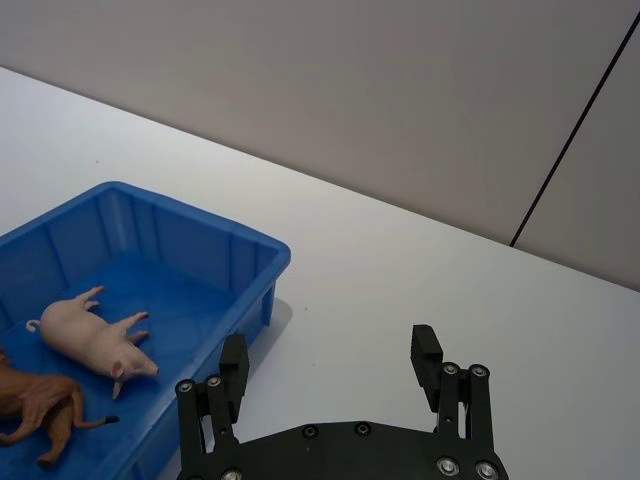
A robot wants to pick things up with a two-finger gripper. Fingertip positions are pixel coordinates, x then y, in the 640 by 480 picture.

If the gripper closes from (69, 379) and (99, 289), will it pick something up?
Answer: No

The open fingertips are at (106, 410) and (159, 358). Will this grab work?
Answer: Yes

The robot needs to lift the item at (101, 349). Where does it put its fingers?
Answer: [[34, 372], [127, 295]]

